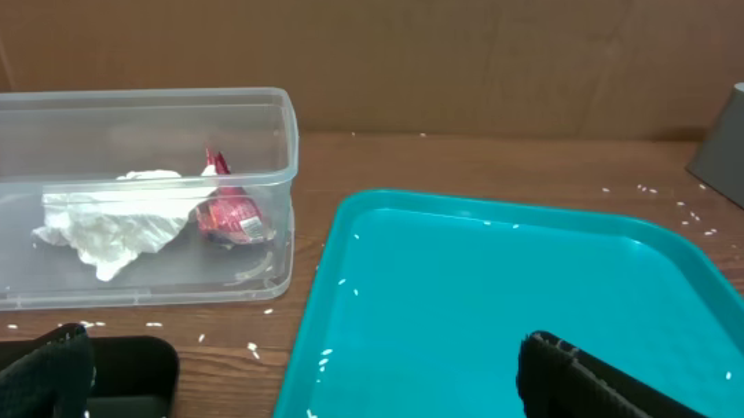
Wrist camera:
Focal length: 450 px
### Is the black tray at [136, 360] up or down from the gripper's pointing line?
down

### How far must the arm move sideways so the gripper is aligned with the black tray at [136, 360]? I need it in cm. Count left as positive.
+9.7

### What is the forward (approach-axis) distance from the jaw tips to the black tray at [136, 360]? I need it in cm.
11.3

